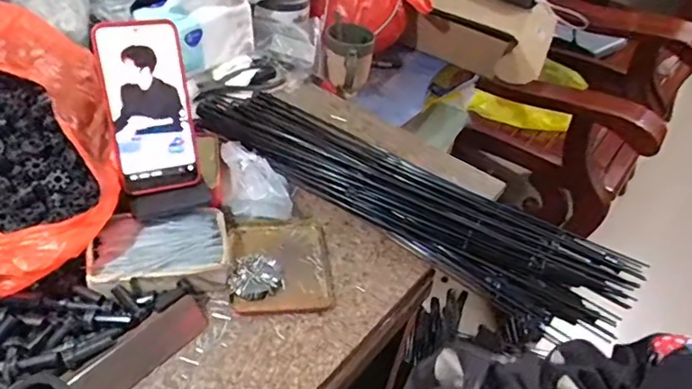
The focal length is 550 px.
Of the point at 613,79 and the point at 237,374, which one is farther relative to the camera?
the point at 613,79

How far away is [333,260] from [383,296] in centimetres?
6.9

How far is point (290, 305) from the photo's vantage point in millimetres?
545

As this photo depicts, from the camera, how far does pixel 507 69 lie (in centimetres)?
108.2

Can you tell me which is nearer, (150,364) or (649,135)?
(150,364)

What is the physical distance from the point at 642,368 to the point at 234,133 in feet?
1.667

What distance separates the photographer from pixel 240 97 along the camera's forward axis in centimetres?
79.3

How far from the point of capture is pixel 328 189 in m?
0.666

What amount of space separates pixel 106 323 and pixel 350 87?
60.0cm

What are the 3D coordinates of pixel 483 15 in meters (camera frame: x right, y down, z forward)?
(0.287, -0.373, 1.146)

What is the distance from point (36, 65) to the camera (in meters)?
0.523

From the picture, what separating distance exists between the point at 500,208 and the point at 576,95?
31.72 inches

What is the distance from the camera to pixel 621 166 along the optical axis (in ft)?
5.075

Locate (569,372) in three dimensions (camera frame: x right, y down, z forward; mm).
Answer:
(144, 115, 353)

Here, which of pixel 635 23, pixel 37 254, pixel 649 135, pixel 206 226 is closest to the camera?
pixel 37 254

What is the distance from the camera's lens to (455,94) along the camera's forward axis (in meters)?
1.288

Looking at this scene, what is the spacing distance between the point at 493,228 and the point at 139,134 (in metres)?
0.386

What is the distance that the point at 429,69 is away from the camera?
1.100 m

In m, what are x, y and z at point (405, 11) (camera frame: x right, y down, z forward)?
(0.106, -0.329, 0.986)

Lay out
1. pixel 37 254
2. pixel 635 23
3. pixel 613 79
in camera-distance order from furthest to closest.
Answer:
pixel 613 79 > pixel 635 23 > pixel 37 254

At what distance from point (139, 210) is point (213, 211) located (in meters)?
0.074

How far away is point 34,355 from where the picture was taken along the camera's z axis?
45.1 centimetres

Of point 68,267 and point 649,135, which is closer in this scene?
point 68,267
